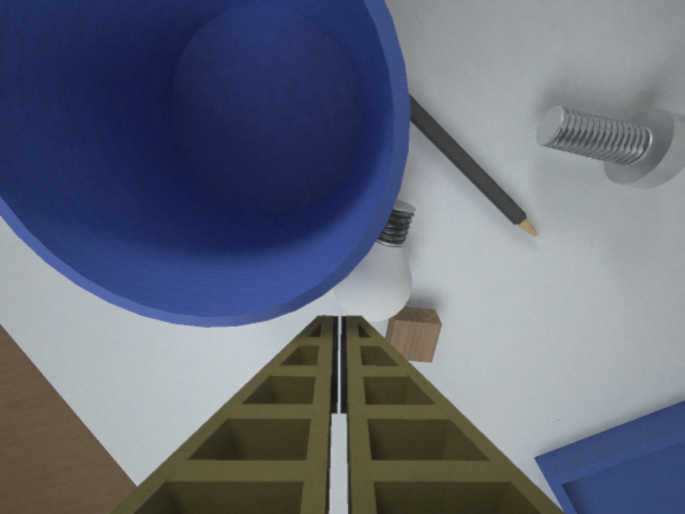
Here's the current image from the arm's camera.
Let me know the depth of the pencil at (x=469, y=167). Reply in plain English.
From the lens, the pencil at (x=469, y=167) is about 15.4 cm away.
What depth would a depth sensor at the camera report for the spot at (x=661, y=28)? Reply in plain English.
Along the camera's viewing axis, the spot at (x=661, y=28) is 14.0 cm out.
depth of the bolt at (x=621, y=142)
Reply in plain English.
From the look of it, the bolt at (x=621, y=142) is 13.5 cm from the camera.
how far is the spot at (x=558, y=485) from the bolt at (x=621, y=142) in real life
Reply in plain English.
The straight-line distance between the bolt at (x=621, y=142) and the spot at (x=558, y=485) is 21.5 cm.
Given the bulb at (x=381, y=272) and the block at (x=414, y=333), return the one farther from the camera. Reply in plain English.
Between the bulb at (x=381, y=272) and the block at (x=414, y=333), the more distant from the lens is the block.
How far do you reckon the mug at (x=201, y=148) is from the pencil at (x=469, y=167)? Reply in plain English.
A straight line from the mug at (x=201, y=148) to the pencil at (x=469, y=167) would be 11.8 cm long.
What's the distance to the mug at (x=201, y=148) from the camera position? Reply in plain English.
The picture puts the mug at (x=201, y=148) at a depth of 15.2 cm.
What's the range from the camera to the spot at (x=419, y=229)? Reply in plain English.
Looking through the camera, the spot at (x=419, y=229) is about 17.3 cm away.
